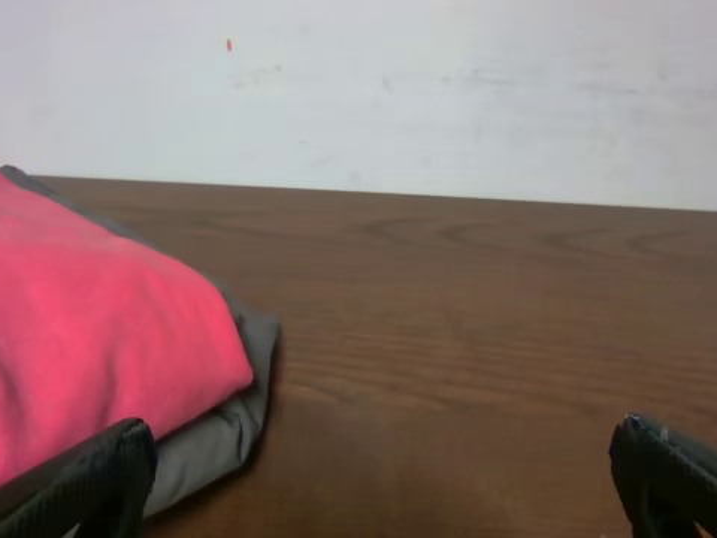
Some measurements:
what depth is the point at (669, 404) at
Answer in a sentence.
The point at (669, 404) is at a depth of 32 centimeters.
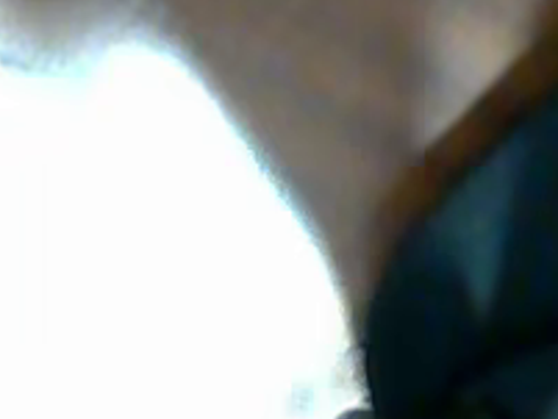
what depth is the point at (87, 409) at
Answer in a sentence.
The point at (87, 409) is at a depth of 11 centimeters.
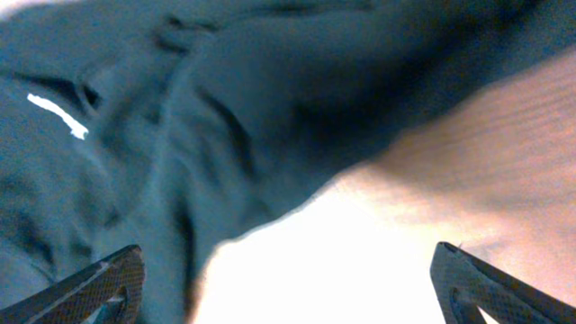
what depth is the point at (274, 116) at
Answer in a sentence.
The point at (274, 116) is at a depth of 18 centimeters.
